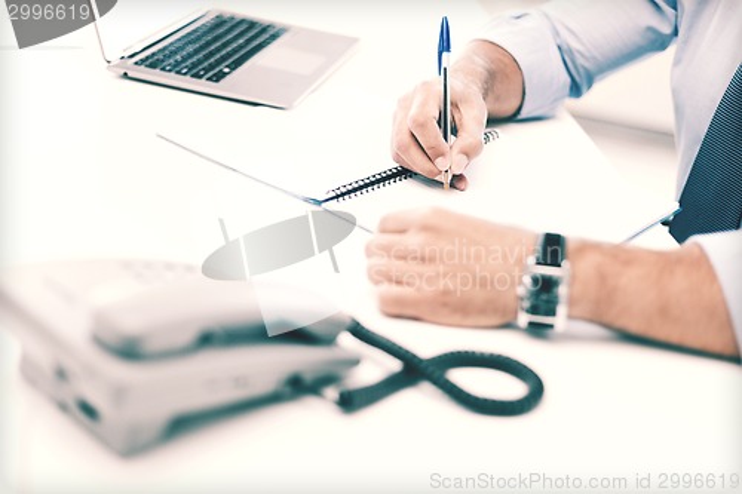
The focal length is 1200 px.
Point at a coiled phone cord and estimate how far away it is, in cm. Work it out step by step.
Pixel: (440, 379)
Edge pixels: (339, 390), (542, 387)
Apparent size = √((542 - 339)² + (390 - 387)²) = 203 px
Physical size ≈ 12.4 cm
Depth = focal length × physical size / apparent size = 1200 × 12.4 / 203 = 73.3 cm
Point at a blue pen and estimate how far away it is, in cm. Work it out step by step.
Pixel: (445, 92)
Edge pixels: (444, 17), (447, 189)
Apparent size = √((447 - 444)² + (189 - 17)²) = 172 px
Physical size ≈ 13.1 cm
Depth = focal length × physical size / apparent size = 1200 × 13.1 / 172 = 91.4 cm
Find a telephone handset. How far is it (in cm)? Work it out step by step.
Pixel: (212, 318)
Edge pixels: (94, 324), (349, 318)
Apparent size = √((349 - 94)² + (324 - 318)²) = 255 px
Physical size ≈ 14.5 cm
Depth = focal length × physical size / apparent size = 1200 × 14.5 / 255 = 68.2 cm
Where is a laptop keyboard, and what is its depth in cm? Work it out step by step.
Pixel: (214, 48)
Edge pixels: (135, 64), (284, 28)
Apparent size = √((284 - 135)² + (64 - 28)²) = 153 px
Physical size ≈ 14.3 cm
Depth = focal length × physical size / apparent size = 1200 × 14.3 / 153 = 112.2 cm
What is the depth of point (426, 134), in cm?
92.3
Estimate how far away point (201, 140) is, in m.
0.975
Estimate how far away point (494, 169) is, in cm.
95.6
